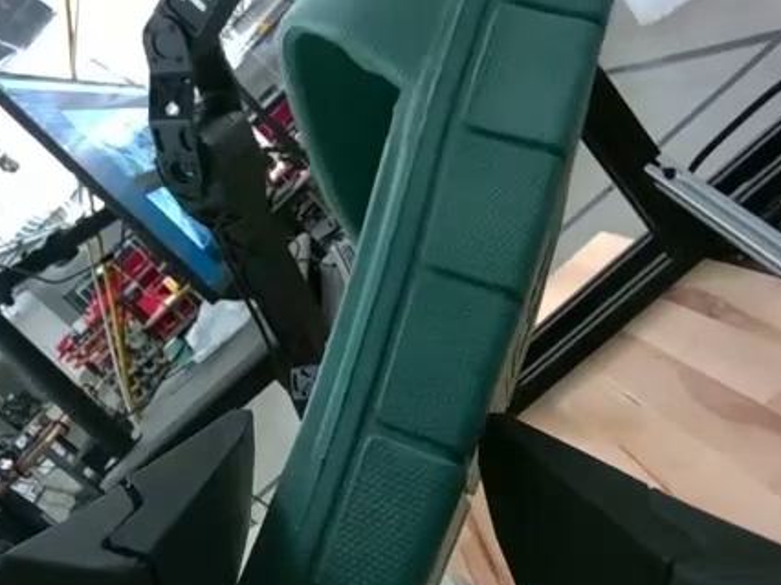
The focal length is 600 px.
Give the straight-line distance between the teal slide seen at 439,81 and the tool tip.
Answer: About 6 cm.
